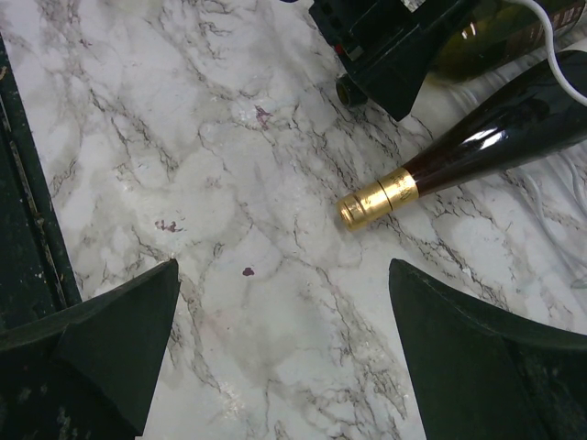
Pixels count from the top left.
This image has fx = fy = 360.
Question: With 12 o'clock as straight ahead, which is closer to the direction of the gold foil for a viewer at the camera looking where it looks: 9 o'clock or 3 o'clock?
(A) 9 o'clock
(B) 3 o'clock
Answer: (B)

Question: If the gold foil tows the wine bottle seen at (530, 119) behind it, which way is the pair heading in the image, left or right?
(A) right
(B) left
Answer: (B)

Question: If the photo were rotated 180 degrees, which side would the wine bottle seen at (530, 119) end up on, left or right?
(A) right
(B) left
Answer: (B)

Question: If you read the image row by row starting at the bottom edge, which of the wine bottle seen at (530, 119) or the gold foil comes up first?
(A) the gold foil
(B) the wine bottle
Answer: (A)

